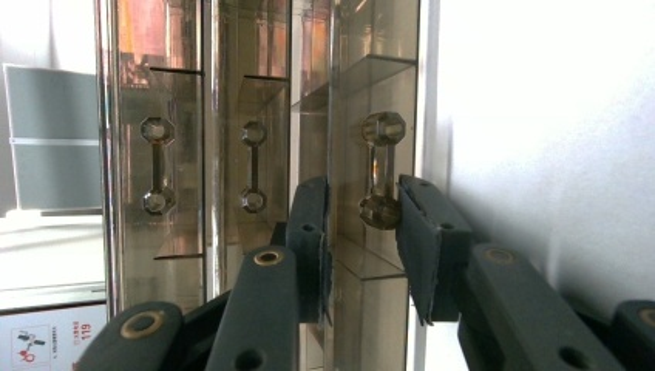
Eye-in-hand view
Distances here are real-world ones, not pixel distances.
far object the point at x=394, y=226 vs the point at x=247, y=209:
the point at x=247, y=209
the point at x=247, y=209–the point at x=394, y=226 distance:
2.5 inches
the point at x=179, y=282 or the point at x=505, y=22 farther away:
the point at x=179, y=282
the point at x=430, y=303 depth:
2.9 inches
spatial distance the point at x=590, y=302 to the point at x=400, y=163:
2.2 inches
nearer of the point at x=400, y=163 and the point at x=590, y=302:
the point at x=590, y=302
